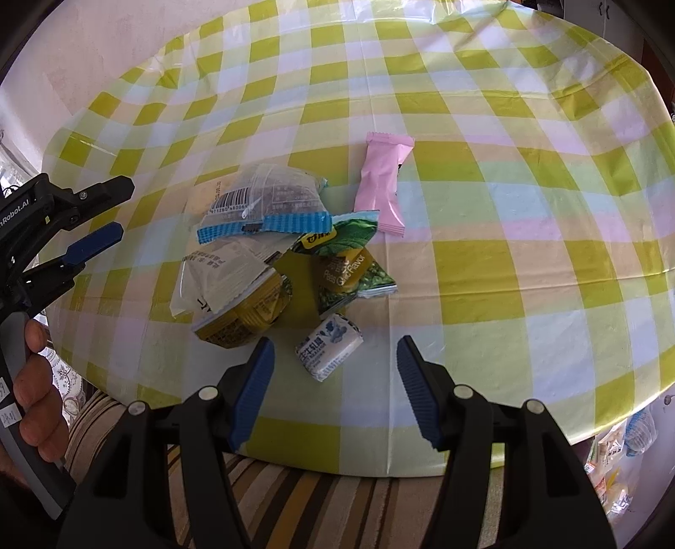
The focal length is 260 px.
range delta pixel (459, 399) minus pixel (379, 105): -7 in
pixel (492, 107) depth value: 8 in
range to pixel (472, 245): 6 in
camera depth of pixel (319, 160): 9 in
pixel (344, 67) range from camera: 12 in
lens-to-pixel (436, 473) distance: 4 in
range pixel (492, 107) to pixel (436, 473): 14 in
